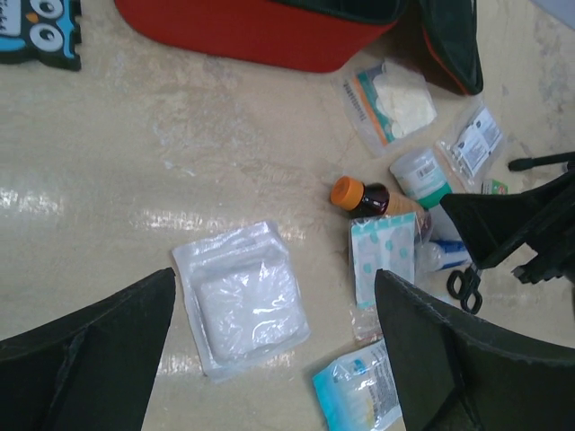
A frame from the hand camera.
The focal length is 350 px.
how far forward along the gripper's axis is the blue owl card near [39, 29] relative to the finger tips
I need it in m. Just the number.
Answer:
0.164
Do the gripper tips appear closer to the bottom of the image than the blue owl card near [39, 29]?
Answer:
yes
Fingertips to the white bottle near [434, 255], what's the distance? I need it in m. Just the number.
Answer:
0.271
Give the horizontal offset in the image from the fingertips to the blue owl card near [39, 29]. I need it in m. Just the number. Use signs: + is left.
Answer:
0.157
